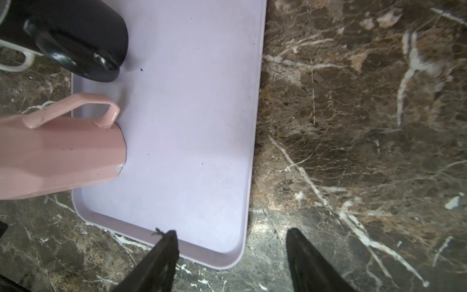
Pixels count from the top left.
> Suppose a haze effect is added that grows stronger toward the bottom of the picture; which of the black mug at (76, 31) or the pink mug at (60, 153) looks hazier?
the pink mug
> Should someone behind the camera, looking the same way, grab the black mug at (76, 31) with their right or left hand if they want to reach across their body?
right
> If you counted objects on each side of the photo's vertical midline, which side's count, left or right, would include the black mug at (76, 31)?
left
